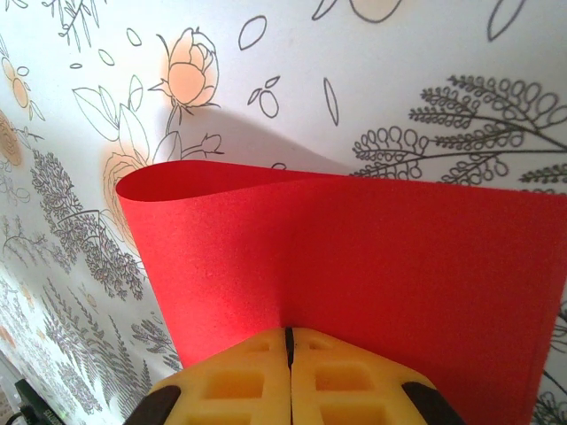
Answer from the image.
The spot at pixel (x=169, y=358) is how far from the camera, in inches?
5.8 in from the camera.
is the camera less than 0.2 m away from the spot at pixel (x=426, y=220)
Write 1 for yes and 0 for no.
1
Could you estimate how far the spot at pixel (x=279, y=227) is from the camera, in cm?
8.0 cm or so.
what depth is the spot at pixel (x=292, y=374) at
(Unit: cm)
The spot at pixel (x=292, y=374) sits about 6.6 cm away.
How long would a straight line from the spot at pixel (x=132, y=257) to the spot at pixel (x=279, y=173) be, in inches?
Roughly 3.4 in.
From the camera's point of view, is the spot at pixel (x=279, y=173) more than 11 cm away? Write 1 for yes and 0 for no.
0
